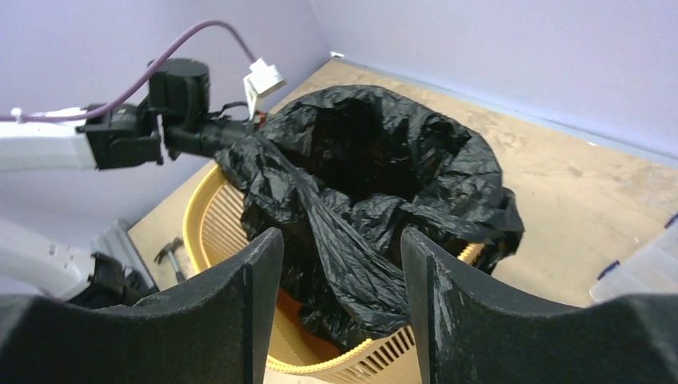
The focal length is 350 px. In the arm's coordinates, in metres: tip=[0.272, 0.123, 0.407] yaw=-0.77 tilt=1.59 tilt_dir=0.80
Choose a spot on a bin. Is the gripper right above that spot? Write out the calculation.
Bin: at (382, 362)
Going straight down, the gripper lands at: (381, 333)
Gap right in the image ≈ -0.013 m
Gap up in the image ≈ 0.004 m
Image right, in the arm's axes = (cos(yaw), sin(yaw)) = (cos(-0.77), sin(-0.77)) = (0.718, -0.696)
Image up, in the arm's axes = (-sin(yaw), cos(yaw)) = (0.696, 0.718)
Move = gap right × image right + gap up × image up = -0.013 × (0.718, -0.696) + 0.004 × (0.696, 0.718) = (-0.007, 0.012) m
New position = tip + move = (0.272, 0.123) + (-0.007, 0.012) = (0.265, 0.135) m
Length of the move = √((-0.007)² + 0.012²) = 0.014 m
Lined up (within 0.02 m)? 0.014 < 0.02, so yes
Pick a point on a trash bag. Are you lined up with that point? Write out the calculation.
Trash bag: at (359, 167)
Going straight down, the gripper lands at: (381, 333)
Gap right in the image ≈ -0.023 m
Gap up in the image ≈ 0.215 m
Image right, in the arm's axes = (cos(yaw), sin(yaw)) = (cos(-0.77), sin(-0.77)) = (0.718, -0.696)
Image up, in the arm's axes = (-sin(yaw), cos(yaw)) = (0.696, 0.718)
Move = gap right × image right + gap up × image up = -0.023 × (0.718, -0.696) + 0.215 × (0.696, 0.718) = (0.133, 0.170) m
New position = tip + move = (0.272, 0.123) + (0.133, 0.170) = (0.405, 0.293) m
Length of the move = √(0.133² + 0.170²) = 0.216 m
Lined up (within 0.02 m)? 0.216 ≥ 0.02, so no
